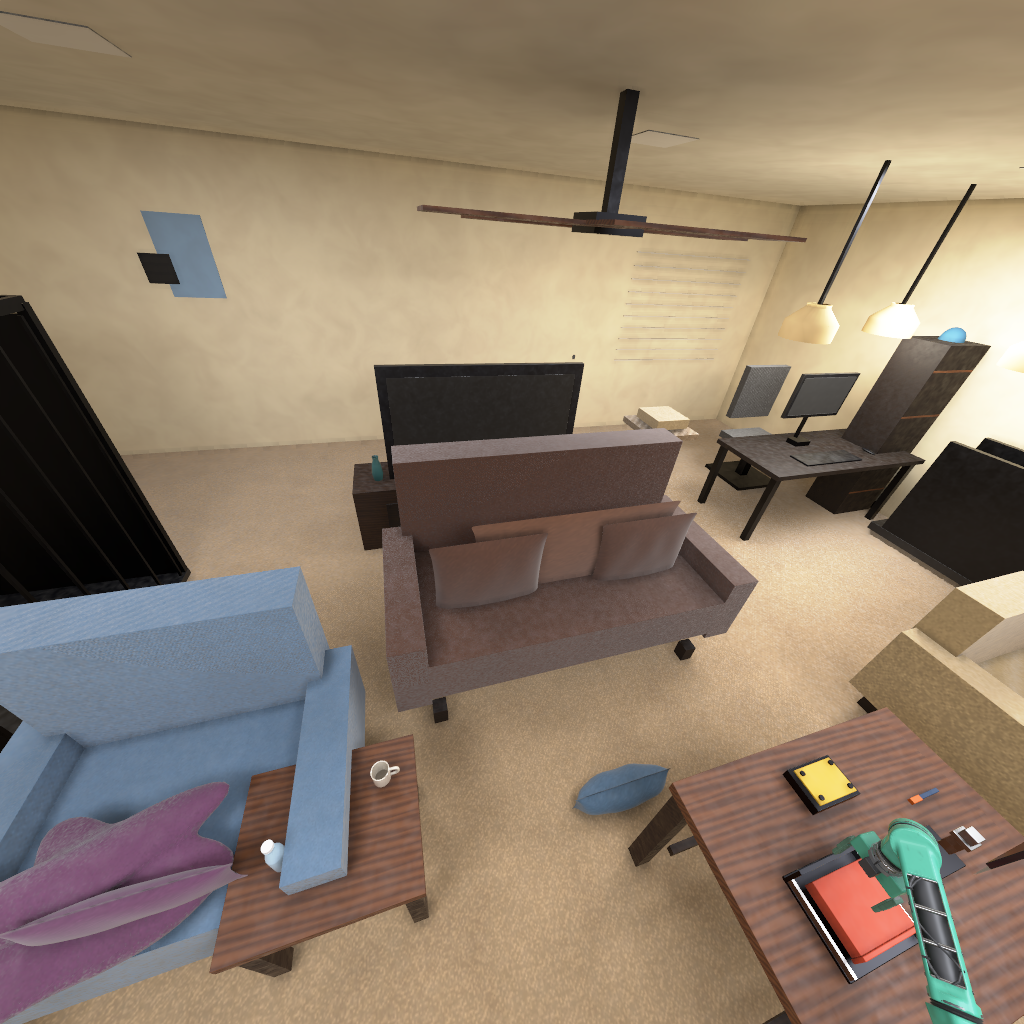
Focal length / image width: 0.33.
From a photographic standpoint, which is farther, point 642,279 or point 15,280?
point 642,279

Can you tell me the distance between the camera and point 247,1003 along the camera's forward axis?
140.5 cm

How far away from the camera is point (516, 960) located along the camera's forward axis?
60.24 inches

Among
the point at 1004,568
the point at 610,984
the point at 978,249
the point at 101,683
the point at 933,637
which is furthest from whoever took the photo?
the point at 978,249

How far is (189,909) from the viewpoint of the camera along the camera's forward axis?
120.1 centimetres

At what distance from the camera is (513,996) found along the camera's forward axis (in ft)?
4.782

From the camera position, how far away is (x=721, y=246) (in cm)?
489.1

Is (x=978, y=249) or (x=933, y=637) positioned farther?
(x=978, y=249)

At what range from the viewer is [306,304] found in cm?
403.9

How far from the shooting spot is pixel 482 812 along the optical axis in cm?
191.1

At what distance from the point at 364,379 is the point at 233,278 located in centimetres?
145.9

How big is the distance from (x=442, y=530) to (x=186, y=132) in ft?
13.055

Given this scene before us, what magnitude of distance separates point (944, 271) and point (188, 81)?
6078 mm

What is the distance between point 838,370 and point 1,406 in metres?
7.334

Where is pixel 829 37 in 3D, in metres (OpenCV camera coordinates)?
(0.912, -1.363, 1.102)

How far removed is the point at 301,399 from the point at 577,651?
4293 millimetres

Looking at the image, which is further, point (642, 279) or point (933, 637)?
point (642, 279)

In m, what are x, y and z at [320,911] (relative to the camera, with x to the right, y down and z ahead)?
(-0.614, 1.280, 1.230)

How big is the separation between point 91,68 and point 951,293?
6517mm

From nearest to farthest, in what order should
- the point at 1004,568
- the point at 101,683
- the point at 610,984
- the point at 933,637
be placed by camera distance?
the point at 101,683 < the point at 610,984 < the point at 933,637 < the point at 1004,568

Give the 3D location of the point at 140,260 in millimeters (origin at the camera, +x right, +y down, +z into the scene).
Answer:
(-3382, -2290, 3494)

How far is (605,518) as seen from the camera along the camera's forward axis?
2.208 metres

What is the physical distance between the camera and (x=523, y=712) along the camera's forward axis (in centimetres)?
232.3
